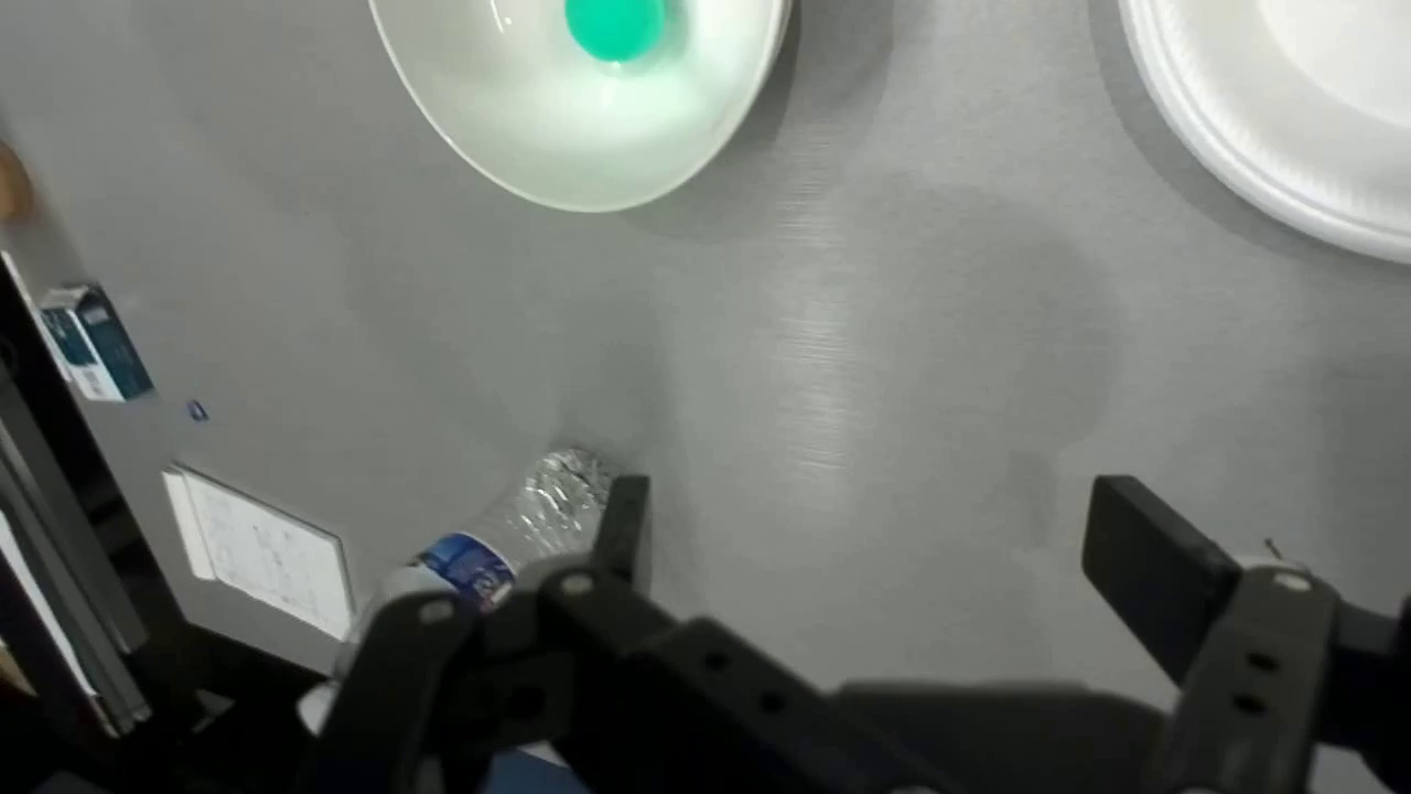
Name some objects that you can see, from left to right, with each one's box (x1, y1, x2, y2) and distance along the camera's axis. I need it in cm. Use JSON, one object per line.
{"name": "brown round object", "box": [0, 143, 33, 221], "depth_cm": 64.1}
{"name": "small teal white box", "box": [40, 283, 152, 401], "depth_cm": 66.2}
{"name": "white notepad", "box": [163, 466, 351, 639], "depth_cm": 72.2}
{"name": "clear plastic water bottle", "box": [299, 449, 616, 734], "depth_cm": 45.8}
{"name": "white bowl", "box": [370, 0, 790, 212], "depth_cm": 36.0}
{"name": "white plate", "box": [1121, 0, 1411, 262], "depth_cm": 26.4}

